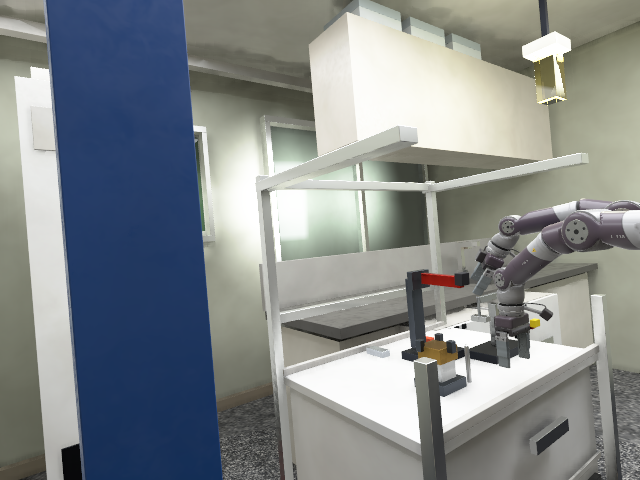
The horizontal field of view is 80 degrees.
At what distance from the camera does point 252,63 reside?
3189 mm

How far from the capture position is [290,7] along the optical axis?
247.8cm

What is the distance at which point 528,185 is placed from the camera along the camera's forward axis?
3.809 meters

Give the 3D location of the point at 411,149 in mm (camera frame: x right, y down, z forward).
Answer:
(606, -599, 2516)

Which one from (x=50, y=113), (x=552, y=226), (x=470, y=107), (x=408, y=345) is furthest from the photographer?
(x=470, y=107)

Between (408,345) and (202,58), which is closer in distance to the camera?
(408,345)

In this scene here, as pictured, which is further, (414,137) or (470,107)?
(470,107)

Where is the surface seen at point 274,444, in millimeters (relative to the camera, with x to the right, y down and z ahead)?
(-304, 1364, 2536)

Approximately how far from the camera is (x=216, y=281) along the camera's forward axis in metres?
3.208

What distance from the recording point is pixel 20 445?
2424 mm

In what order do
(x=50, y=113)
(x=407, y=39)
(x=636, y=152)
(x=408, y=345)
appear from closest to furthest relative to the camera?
(x=408, y=345), (x=50, y=113), (x=407, y=39), (x=636, y=152)

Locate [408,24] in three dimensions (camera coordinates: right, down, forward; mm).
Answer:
(589, -1434, 2530)

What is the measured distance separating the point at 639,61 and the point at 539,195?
4.175 feet

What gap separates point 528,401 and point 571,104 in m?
3.376

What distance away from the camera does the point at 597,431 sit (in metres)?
2.367

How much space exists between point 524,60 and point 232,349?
148.14 inches

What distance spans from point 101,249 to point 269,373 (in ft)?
10.564

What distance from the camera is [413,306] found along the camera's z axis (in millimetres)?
1468

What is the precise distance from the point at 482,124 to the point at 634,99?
1346mm

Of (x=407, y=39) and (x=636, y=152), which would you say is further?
(x=636, y=152)

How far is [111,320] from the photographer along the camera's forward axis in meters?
0.463

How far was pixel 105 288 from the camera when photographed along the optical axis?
1.513ft

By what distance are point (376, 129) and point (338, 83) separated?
0.359 meters
